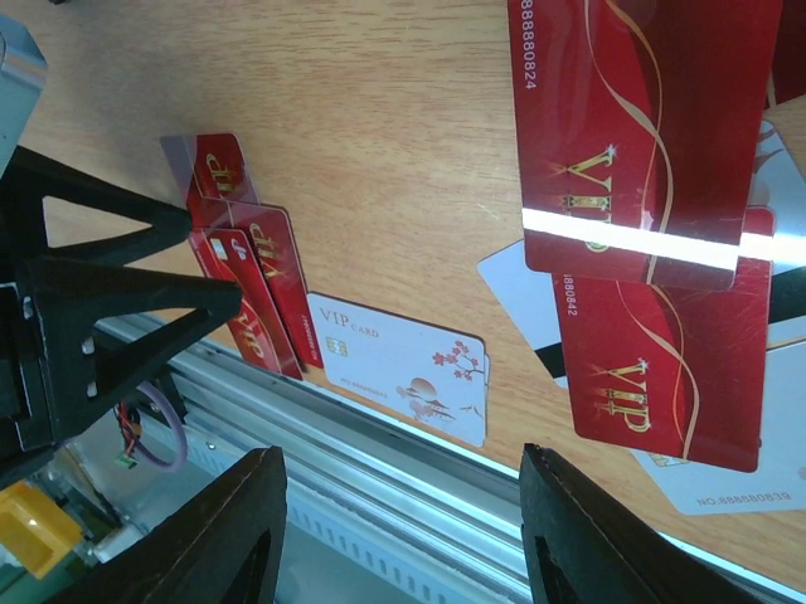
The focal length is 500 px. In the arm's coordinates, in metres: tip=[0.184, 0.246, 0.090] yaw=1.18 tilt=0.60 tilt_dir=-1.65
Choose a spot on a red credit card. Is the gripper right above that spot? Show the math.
Red credit card: at (664, 361)
Where the gripper would land: (550, 277)
Error right in the image ≈ 0.037 m
Error up in the image ≈ -0.016 m
Image right, in the arm's axes = (cos(yaw), sin(yaw)) = (cos(1.18), sin(1.18)) = (0.381, 0.925)
Image up, in the arm's axes = (-sin(yaw), cos(yaw)) = (-0.925, 0.381)
Move = error right × image right + error up × image up = 0.037 × (0.381, 0.925) + (-0.016) × (-0.925, 0.381) = (0.029, 0.028) m
Goal = tip + move = (0.184, 0.246) + (0.029, 0.028) = (0.213, 0.274) m
Distance to move = √(0.029² + 0.028²) = 0.040 m
Lined up (within 0.02 m)? 0.040 ≥ 0.02, so no
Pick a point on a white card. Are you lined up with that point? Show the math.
White card: at (421, 370)
Where the gripper would land: (550, 277)
Error right in the image ≈ -0.045 m
Error up in the image ≈ -0.062 m
Image right, in the arm's axes = (cos(yaw), sin(yaw)) = (cos(1.18), sin(1.18)) = (0.381, 0.925)
Image up, in the arm's axes = (-sin(yaw), cos(yaw)) = (-0.925, 0.381)
Move = error right × image right + error up × image up = -0.045 × (0.381, 0.925) + (-0.062) × (-0.925, 0.381) = (0.040, -0.065) m
Goal = tip + move = (0.184, 0.246) + (0.040, -0.065) = (0.224, 0.181) m
Distance to move = √(0.040² + (-0.065)²) = 0.076 m
Lined up (within 0.02 m)? 0.076 ≥ 0.02, so no
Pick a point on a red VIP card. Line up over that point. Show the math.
Red VIP card: at (639, 95)
Where the gripper would land: (550, 277)
Error right in the image ≈ 0.011 m
Error up in the image ≈ 0.055 m
Image right, in the arm's axes = (cos(yaw), sin(yaw)) = (cos(1.18), sin(1.18)) = (0.381, 0.925)
Image up, in the arm's axes = (-sin(yaw), cos(yaw)) = (-0.925, 0.381)
Move = error right × image right + error up × image up = 0.011 × (0.381, 0.925) + 0.055 × (-0.925, 0.381) = (-0.047, 0.031) m
Goal = tip + move = (0.184, 0.246) + (-0.047, 0.031) = (0.137, 0.277) m
Distance to move = √((-0.047)² + 0.031²) = 0.056 m
Lined up before the move (within 0.02 m)? 0.056 ≥ 0.02, so no
